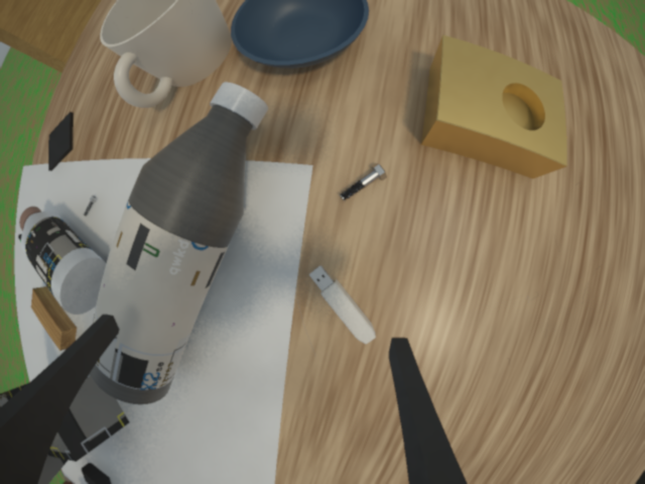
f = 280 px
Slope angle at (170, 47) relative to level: 87°
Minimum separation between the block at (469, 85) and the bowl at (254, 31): 4.5 centimetres
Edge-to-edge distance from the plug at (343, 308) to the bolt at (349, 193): 3.8 centimetres
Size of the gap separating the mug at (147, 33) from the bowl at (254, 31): 0.9 centimetres
